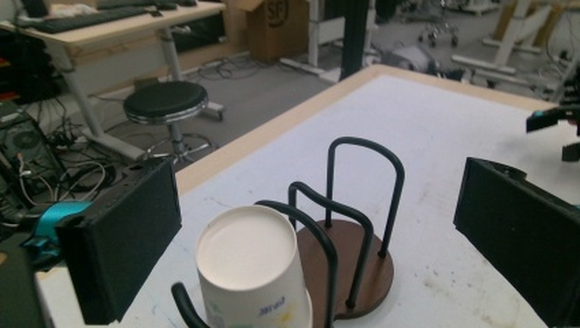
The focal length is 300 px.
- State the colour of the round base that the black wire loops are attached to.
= Dark brown
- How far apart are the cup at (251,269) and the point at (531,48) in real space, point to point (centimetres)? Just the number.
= 344.7
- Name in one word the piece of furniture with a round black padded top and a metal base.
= Stool
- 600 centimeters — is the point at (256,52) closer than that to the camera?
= Yes
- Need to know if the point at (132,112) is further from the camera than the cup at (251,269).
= Yes
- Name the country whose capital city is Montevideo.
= Uruguay
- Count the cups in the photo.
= One
